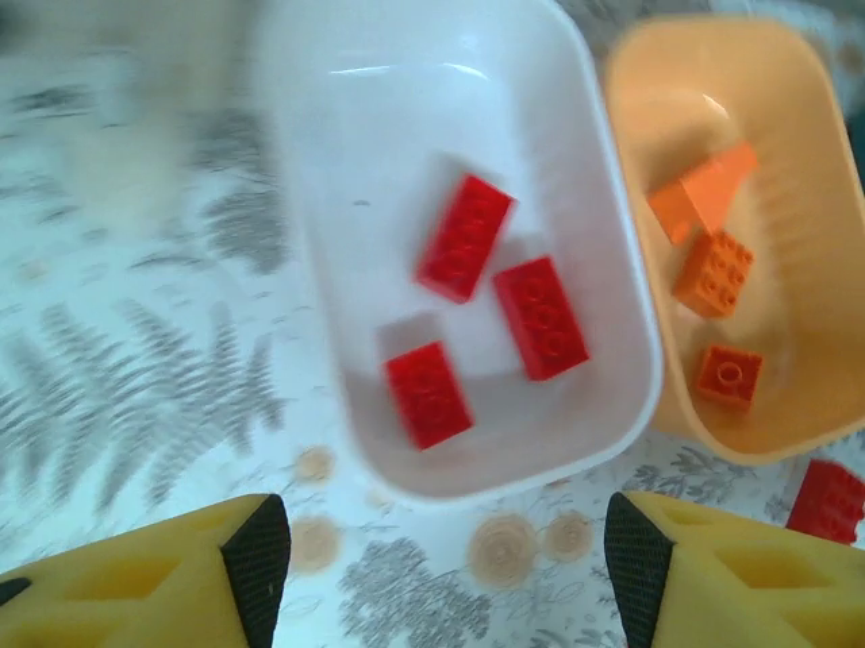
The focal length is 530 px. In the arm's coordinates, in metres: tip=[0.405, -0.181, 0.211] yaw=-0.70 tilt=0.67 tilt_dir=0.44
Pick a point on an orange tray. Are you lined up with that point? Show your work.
Orange tray: at (798, 270)
Where the gripper would land, going straight down: (329, 444)
Offset right in the image ≈ 0.304 m
Offset up in the image ≈ 0.105 m
Image right, in the arm's axes = (cos(yaw), sin(yaw)) = (cos(-0.70), sin(-0.70)) = (0.765, -0.644)
Image up, in the arm's axes = (-sin(yaw), cos(yaw)) = (0.644, 0.765)
Move = offset right × image right + offset up × image up = 0.304 × (0.765, -0.644) + 0.105 × (0.644, 0.765) = (0.300, -0.115) m
New position = tip + move = (0.405, -0.181) + (0.300, -0.115) = (0.705, -0.296) m
Length of the move = √(0.300² + (-0.115)²) = 0.321 m
Lined up (within 0.02 m)? 0.321 ≥ 0.02, so no
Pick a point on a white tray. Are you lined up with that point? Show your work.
White tray: at (339, 162)
Where the gripper would land, going straight down: (329, 444)
Offset right in the image ≈ 0.002 m
Offset up in the image ≈ 0.150 m
Image right, in the arm's axes = (cos(yaw), sin(yaw)) = (cos(-0.70), sin(-0.70)) = (0.765, -0.644)
Image up, in the arm's axes = (-sin(yaw), cos(yaw)) = (0.644, 0.765)
Move = offset right × image right + offset up × image up = 0.002 × (0.765, -0.644) + 0.150 × (0.644, 0.765) = (0.098, 0.113) m
New position = tip + move = (0.405, -0.181) + (0.098, 0.113) = (0.503, -0.068) m
Length of the move = √(0.098² + 0.113²) = 0.150 m
Lined up (within 0.02 m)? 0.150 ≥ 0.02, so no
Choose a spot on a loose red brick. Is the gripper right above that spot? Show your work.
Loose red brick: at (827, 501)
Where the gripper would land, going straight down: (329, 444)
Offset right in the image ≈ 0.320 m
Offset up in the image ≈ -0.047 m
Image right, in the arm's axes = (cos(yaw), sin(yaw)) = (cos(-0.70), sin(-0.70)) = (0.765, -0.644)
Image up, in the arm's axes = (-sin(yaw), cos(yaw)) = (0.644, 0.765)
Move = offset right × image right + offset up × image up = 0.320 × (0.765, -0.644) + (-0.047) × (0.644, 0.765) = (0.215, -0.242) m
New position = tip + move = (0.405, -0.181) + (0.215, -0.242) = (0.620, -0.423) m
Length of the move = √(0.215² + (-0.242)²) = 0.324 m
Lined up (within 0.02 m)? 0.324 ≥ 0.02, so no
